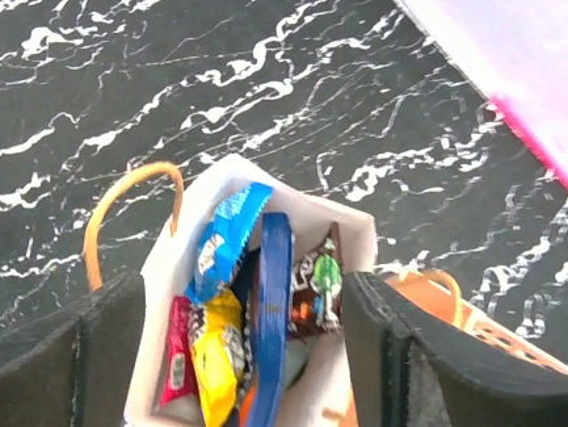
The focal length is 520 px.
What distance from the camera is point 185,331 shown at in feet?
1.140

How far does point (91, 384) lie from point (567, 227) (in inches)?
21.01

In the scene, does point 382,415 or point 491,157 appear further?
point 491,157

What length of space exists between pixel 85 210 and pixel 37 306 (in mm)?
92

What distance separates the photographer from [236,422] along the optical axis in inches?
12.20

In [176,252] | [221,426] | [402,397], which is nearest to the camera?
[402,397]

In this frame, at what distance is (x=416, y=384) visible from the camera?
0.307 feet

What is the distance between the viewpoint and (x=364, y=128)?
1.732 feet

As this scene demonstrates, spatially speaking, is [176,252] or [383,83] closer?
[176,252]

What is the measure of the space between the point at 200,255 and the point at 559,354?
0.370 meters

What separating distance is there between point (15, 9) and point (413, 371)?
1.831ft

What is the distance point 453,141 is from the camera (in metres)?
0.539

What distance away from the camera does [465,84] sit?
1.851 ft

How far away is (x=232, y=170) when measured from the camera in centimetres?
27.8

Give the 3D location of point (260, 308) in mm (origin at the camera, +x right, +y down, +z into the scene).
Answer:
(-13, 52, 284)

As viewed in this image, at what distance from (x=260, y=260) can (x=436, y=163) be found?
299 mm

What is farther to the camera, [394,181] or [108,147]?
[394,181]

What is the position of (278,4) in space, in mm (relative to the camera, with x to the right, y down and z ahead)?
(-6, -225, 560)

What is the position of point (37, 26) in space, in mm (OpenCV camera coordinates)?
(-246, -185, 507)

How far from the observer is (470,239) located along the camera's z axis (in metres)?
0.507

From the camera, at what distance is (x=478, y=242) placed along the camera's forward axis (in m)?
0.507

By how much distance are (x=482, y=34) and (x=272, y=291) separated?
16.14 inches

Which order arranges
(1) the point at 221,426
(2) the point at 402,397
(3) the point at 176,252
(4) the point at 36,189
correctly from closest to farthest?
(2) the point at 402,397 < (3) the point at 176,252 < (1) the point at 221,426 < (4) the point at 36,189
